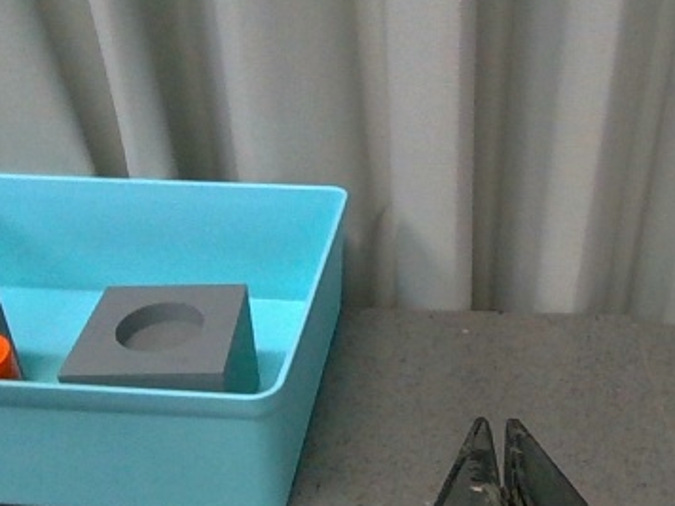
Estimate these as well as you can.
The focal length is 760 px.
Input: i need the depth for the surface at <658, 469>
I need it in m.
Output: 0.438
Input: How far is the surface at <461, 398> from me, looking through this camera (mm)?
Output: 504
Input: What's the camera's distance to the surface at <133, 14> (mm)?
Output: 533
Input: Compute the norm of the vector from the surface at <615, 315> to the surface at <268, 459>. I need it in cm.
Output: 32.6
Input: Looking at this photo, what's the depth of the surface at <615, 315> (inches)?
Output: 23.0
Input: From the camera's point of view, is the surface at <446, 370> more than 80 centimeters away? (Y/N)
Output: N
